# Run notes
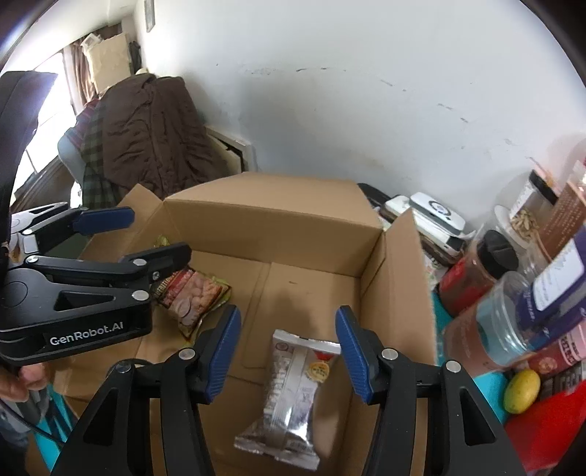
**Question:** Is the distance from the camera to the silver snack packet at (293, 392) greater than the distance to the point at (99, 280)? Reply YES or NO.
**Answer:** YES

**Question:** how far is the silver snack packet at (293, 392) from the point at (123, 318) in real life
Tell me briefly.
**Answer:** ~129 mm

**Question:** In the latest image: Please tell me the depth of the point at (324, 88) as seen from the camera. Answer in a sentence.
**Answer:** It's roughly 357 mm from the lens.

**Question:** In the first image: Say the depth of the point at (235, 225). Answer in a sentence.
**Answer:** The camera is 226 mm from the point at (235, 225).

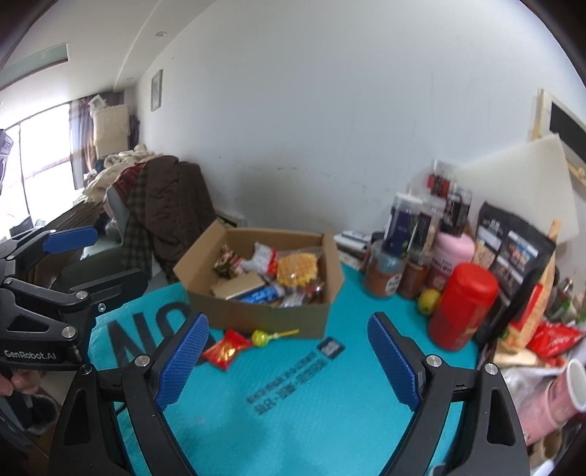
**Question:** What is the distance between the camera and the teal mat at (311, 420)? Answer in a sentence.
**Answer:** The camera is 234 mm from the teal mat at (311, 420).

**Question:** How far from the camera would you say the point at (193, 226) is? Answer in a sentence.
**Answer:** The point at (193, 226) sits about 925 mm away.

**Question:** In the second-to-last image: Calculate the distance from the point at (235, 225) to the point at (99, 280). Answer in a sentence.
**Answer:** It comes to 157 mm.

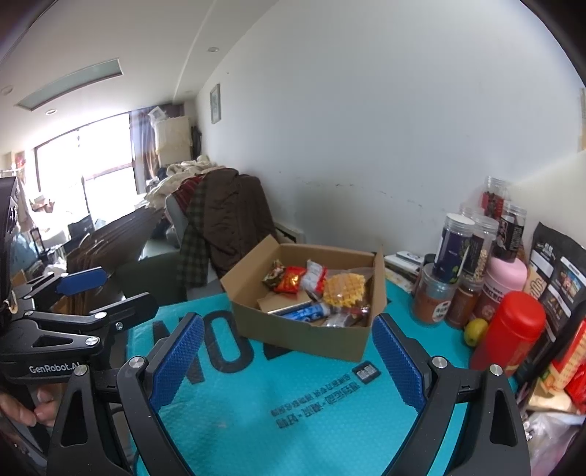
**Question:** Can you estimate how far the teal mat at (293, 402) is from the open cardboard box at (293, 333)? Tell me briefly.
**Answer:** Straight line: 111 mm.

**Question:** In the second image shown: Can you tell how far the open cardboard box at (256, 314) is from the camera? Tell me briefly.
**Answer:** Roughly 330 mm from the viewpoint.

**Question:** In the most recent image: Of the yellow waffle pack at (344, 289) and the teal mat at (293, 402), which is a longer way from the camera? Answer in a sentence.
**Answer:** That's the yellow waffle pack.

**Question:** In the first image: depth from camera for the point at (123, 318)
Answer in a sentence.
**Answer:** It's roughly 70 mm from the lens.

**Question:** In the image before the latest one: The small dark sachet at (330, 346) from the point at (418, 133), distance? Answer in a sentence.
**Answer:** That's roughly 528 mm.

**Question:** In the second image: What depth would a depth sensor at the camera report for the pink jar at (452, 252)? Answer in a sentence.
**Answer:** The pink jar at (452, 252) sits about 370 mm away.

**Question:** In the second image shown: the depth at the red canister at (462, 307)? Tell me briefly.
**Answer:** 279 mm, roughly.

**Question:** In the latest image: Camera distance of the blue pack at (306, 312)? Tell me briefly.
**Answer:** Around 411 mm.

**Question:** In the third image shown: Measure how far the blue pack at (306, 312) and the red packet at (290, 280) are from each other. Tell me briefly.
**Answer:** Roughly 75 mm.

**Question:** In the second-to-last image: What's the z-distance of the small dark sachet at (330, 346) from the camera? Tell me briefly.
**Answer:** Roughly 350 mm from the viewpoint.

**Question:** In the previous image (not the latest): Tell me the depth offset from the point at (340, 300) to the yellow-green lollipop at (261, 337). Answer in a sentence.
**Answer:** Depth difference is -117 mm.

